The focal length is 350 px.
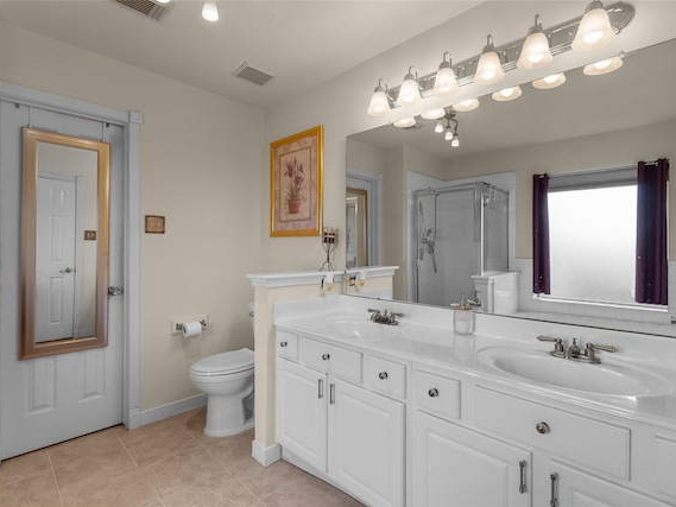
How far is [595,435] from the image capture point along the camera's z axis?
989 millimetres

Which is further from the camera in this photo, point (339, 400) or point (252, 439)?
point (252, 439)

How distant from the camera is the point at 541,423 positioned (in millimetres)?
1086

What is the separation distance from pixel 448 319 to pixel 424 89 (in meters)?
1.33

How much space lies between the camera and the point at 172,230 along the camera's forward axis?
111 inches

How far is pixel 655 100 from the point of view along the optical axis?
4.36 feet

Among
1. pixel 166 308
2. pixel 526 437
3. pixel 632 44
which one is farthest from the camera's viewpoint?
pixel 166 308

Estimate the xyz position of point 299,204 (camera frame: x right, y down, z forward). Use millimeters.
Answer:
(-308, -399, 2907)

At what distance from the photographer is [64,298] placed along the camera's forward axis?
2.41 meters

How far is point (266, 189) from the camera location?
10.8 feet

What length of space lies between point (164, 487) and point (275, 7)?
8.78ft

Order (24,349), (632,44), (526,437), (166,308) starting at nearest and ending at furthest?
(526,437)
(632,44)
(24,349)
(166,308)

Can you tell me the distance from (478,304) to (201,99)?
265 cm

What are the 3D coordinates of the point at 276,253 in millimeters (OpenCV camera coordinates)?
(-547, 0, 3165)

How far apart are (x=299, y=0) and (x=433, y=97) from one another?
89 centimetres

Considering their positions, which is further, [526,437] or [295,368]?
[295,368]

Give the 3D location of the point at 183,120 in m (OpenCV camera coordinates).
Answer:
(-1.23, -1.06, 2.85)

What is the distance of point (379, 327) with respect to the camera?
6.70 feet

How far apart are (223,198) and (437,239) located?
1937mm

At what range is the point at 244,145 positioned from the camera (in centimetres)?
320

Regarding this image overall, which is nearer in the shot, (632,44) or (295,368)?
(632,44)

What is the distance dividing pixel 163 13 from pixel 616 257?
2.58 metres

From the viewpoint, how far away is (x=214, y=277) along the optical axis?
3040 millimetres
